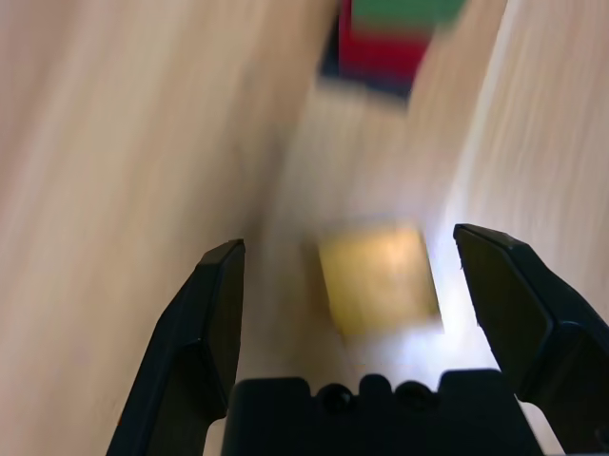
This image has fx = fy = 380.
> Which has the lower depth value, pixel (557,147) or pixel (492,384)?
pixel (492,384)
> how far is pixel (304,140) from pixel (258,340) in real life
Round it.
10 cm
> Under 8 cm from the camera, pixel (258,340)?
no
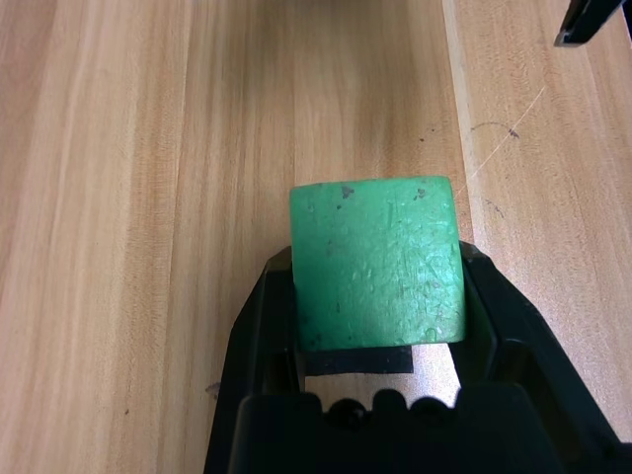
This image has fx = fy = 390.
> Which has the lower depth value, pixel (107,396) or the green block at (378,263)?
the green block at (378,263)
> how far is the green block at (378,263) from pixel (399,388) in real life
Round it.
9 cm
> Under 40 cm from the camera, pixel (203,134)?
yes
